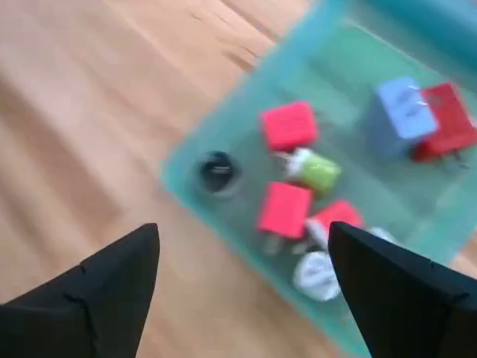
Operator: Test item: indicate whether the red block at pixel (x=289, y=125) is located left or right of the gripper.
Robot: Right.
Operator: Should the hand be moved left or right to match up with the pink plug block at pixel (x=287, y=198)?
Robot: Right.
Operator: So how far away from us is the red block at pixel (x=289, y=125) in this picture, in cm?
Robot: 25.1 cm.
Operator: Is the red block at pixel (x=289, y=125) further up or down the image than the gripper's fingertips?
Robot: Up.
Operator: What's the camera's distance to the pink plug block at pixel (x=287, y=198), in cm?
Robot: 24.3 cm.
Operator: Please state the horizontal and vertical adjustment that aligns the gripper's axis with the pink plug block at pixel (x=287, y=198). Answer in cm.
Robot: Right 4.0 cm, then down 4.4 cm.
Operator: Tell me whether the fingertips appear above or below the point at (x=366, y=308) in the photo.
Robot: Above.
